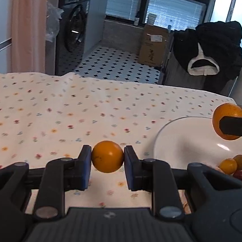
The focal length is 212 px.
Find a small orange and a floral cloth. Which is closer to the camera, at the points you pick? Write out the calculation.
Small orange: pixel (107, 156), depth ≈ 13.6 cm
Floral cloth: pixel (26, 115), depth ≈ 31.3 cm
Depths: 13.6 < 31.3
Closer to the camera: small orange
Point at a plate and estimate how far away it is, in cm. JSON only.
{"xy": [182, 138], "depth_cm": 29.1}
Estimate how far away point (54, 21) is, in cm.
134.0
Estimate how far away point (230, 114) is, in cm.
19.8
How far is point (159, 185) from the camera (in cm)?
7.8
